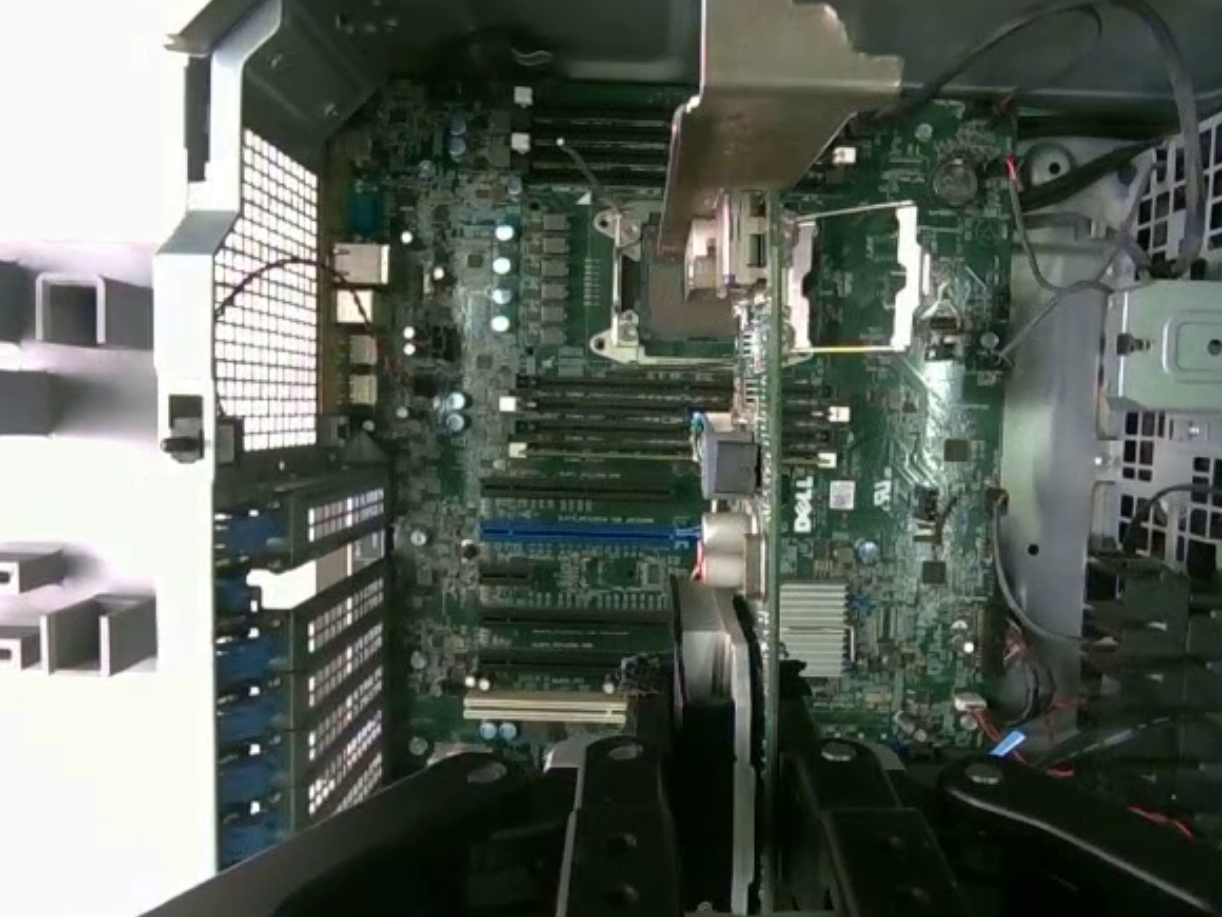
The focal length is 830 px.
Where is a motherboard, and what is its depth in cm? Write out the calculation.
Position in the image: (546, 376)
Opposite edges: (359, 421), (999, 421)
Size in the image = 999 - 359 = 640 px
Real size ≈ 29.9 cm
Distance from the camera = focal length * real size / size in the image = 830 * 29.9 / 640 = 38.8 cm
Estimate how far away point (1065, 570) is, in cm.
40.9
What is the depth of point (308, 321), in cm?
34.0
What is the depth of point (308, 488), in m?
0.295
